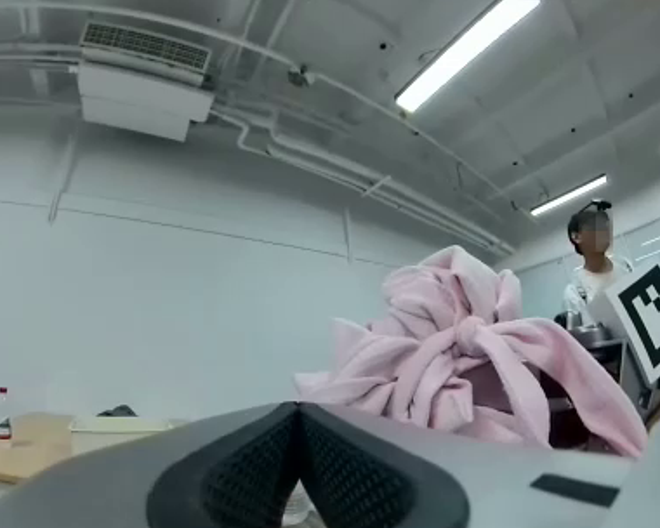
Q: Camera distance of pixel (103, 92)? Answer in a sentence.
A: From the viewpoint of this photo, pixel (103, 92) is 1.30 m away.
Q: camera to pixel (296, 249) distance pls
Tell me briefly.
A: Pixel (296, 249) lies at roughly 2.46 m from the camera.
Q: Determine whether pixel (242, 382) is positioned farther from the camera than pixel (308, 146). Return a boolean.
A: False
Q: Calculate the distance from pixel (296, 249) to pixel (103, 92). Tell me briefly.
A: As the crow flies, pixel (296, 249) to pixel (103, 92) is 2.06 m.
